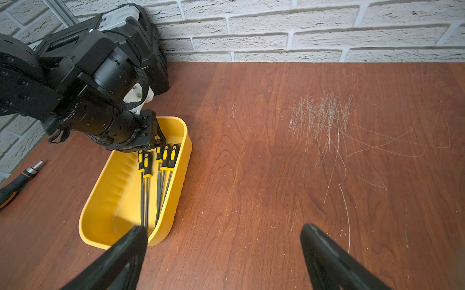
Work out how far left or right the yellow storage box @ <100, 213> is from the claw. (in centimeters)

Roughly 24.5 cm left.

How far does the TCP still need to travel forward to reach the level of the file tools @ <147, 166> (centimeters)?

It's 24.6 cm.

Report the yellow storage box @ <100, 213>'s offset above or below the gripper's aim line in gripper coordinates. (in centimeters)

The gripper should go 17.1 cm down.

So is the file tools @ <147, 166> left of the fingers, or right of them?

My answer: left.

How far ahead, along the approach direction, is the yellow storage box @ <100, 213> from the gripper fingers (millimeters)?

Approximately 164 mm.

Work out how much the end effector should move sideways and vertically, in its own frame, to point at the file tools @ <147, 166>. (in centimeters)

Shift 17.8 cm left and 12.3 cm down.

